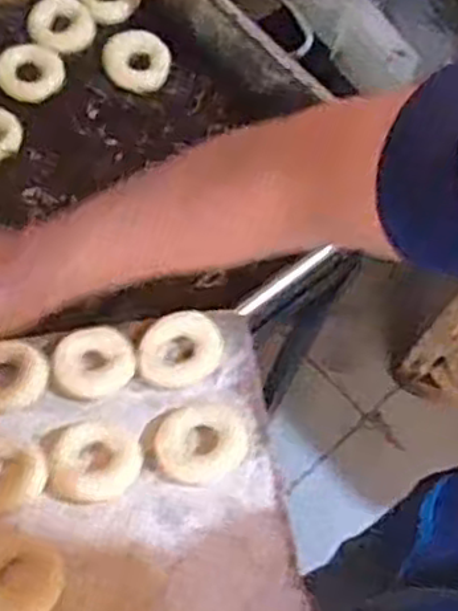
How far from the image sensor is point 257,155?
48.2 cm

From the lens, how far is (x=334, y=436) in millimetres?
1709

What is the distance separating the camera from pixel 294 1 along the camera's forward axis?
0.971 meters

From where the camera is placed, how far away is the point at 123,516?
657mm

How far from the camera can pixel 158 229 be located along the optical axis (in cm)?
53.8

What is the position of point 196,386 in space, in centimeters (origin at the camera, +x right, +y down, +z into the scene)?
(-2.8, 6.8, 72.7)

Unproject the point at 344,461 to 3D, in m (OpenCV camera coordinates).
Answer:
(0.220, 0.301, 1.696)

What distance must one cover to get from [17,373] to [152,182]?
11.01 inches

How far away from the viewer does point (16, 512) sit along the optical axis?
2.148 feet

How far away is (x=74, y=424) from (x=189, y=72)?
0.471 meters

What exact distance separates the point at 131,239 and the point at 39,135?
441 mm

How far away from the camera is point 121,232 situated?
54.7cm

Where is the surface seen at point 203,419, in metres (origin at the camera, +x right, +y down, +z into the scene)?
(-0.022, 0.093, 0.708)

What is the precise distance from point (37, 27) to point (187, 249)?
1.843 ft

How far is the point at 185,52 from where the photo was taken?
988 millimetres

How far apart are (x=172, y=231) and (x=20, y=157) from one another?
44.7 cm

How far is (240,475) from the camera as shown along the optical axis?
680mm
